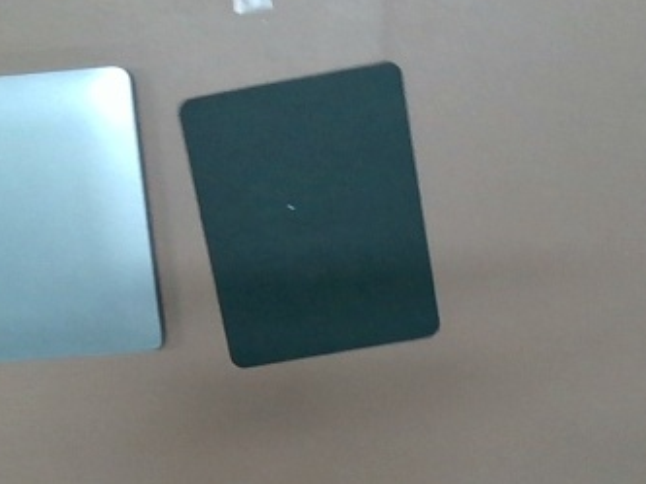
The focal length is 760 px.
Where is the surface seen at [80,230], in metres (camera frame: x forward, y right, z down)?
(0.551, -0.178, -0.008)

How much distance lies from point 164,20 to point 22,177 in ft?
0.501

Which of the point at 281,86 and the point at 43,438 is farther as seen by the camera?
the point at 43,438

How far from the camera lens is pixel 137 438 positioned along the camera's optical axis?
591 millimetres

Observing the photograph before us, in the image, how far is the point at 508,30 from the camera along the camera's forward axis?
540mm

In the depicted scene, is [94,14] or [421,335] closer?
[94,14]

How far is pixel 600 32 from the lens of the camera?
0.540m

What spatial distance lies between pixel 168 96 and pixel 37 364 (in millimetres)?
232

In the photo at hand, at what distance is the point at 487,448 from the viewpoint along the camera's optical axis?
594mm

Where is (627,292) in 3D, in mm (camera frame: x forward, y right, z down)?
(573, 230, 39)

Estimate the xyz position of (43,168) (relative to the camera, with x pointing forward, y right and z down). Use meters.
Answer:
(0.543, -0.202, -0.053)

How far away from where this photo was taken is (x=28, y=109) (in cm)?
53.7

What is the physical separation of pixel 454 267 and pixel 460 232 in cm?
2.7

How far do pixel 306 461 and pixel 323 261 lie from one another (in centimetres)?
16.4

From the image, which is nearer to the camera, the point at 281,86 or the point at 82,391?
the point at 281,86

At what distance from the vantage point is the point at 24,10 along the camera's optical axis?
0.535m

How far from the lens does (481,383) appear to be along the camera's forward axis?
23.02 inches

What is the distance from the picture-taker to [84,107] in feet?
1.761

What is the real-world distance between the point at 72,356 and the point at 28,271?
0.246 ft

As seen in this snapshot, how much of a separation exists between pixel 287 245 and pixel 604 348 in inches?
10.10

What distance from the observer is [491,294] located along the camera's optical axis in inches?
22.55
